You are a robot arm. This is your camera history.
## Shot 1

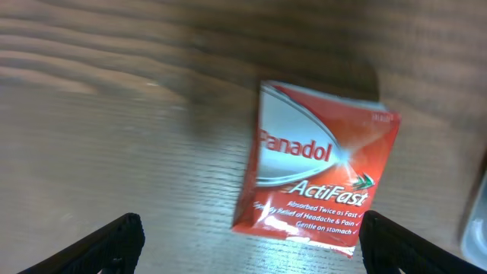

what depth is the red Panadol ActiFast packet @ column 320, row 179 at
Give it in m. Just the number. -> 0.122
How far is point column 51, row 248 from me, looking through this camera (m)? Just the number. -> 0.185
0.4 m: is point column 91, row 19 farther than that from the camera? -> no
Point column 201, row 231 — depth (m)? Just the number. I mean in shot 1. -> 0.173
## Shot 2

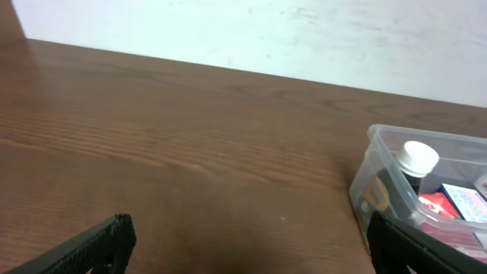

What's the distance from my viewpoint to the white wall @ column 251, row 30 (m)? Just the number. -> 0.546
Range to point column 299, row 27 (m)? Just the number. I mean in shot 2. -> 0.536
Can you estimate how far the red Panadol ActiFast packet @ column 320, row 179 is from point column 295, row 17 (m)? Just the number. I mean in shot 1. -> 0.093
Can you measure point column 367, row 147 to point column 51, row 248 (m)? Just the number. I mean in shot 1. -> 0.230
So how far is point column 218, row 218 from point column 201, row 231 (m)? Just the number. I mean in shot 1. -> 0.016
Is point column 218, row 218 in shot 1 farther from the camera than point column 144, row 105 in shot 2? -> no
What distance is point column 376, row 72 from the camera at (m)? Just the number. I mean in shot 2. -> 0.582
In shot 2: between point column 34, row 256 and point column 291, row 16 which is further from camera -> point column 291, row 16
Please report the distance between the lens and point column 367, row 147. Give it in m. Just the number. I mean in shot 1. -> 0.120
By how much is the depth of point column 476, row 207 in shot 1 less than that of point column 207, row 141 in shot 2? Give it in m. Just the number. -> 0.220
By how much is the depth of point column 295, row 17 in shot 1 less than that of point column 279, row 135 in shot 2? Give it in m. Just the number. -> 0.268
